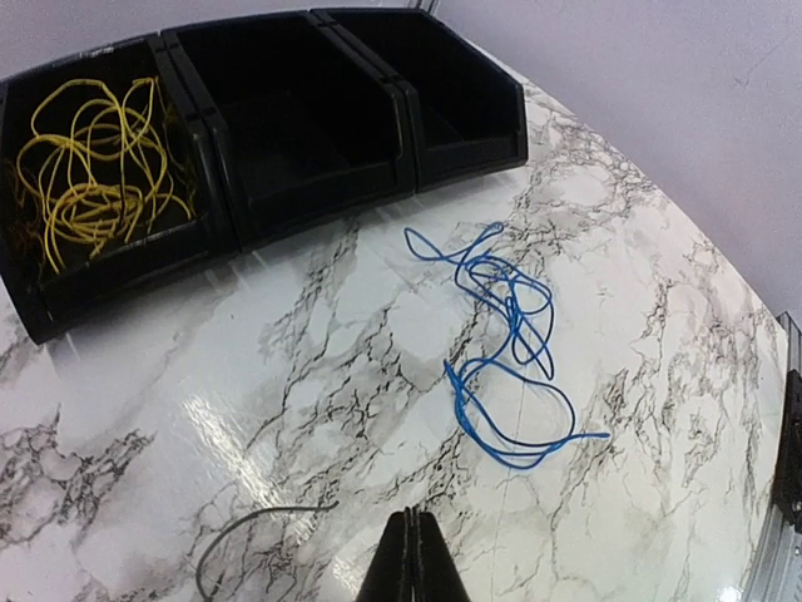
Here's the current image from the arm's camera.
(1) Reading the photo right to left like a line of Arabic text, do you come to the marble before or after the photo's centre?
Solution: After
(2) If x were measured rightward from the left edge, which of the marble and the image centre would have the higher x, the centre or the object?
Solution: The centre
